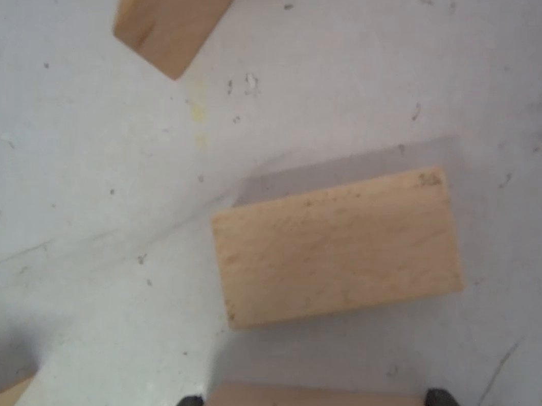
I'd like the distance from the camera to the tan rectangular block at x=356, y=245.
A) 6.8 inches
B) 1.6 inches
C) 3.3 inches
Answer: C
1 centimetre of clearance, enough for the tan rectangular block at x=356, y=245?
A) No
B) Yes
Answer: A
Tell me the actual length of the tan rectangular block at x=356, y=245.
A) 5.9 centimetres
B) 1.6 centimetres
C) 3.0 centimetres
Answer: A
